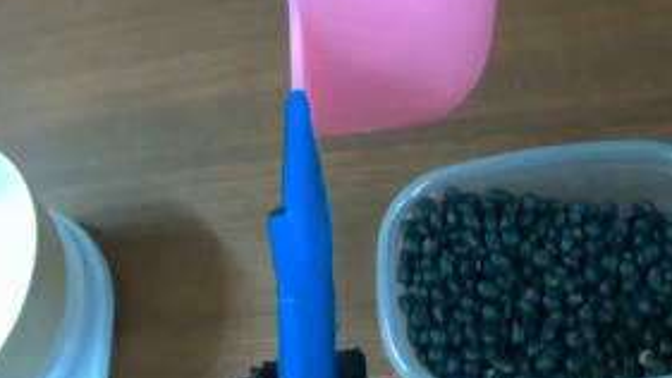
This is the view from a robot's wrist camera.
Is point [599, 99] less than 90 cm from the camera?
yes

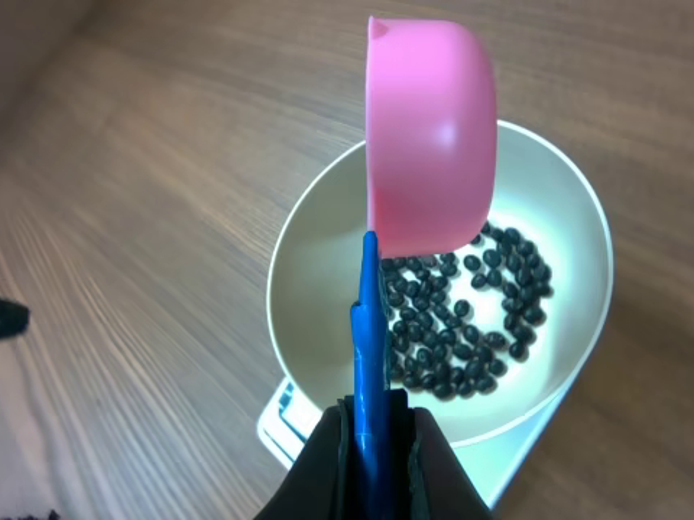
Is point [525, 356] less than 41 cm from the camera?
yes

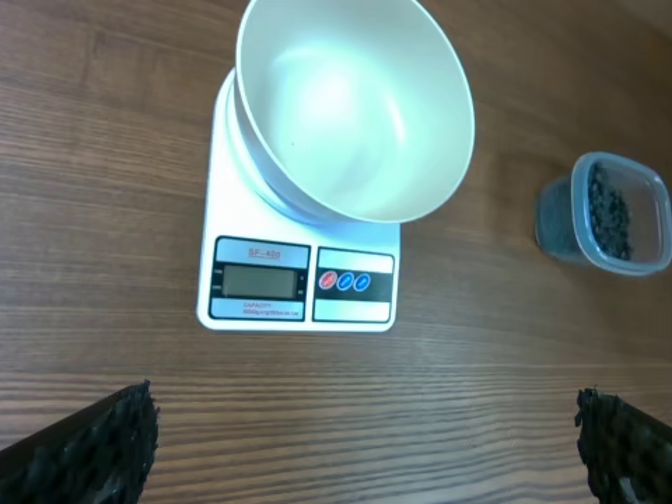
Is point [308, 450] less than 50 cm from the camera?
yes

